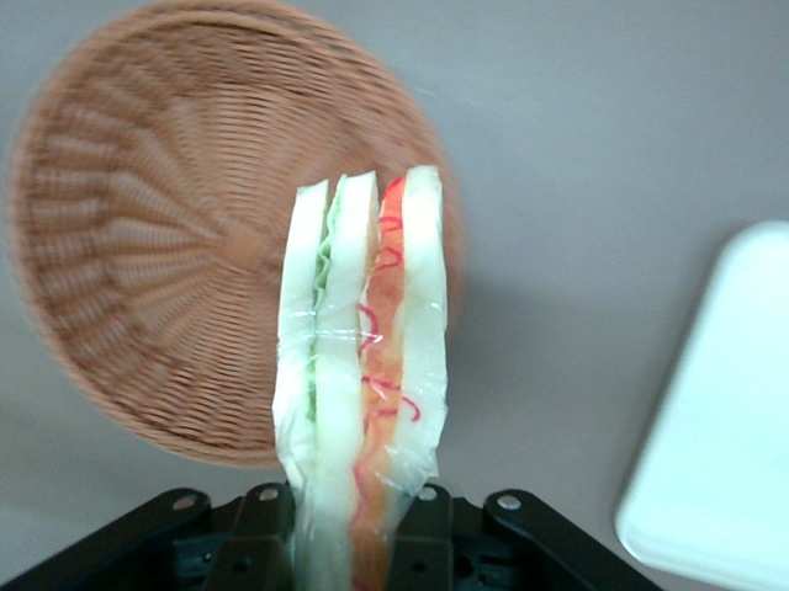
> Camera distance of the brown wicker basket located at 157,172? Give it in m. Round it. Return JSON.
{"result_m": 0.33}
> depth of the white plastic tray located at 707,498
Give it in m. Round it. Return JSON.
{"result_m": 0.36}
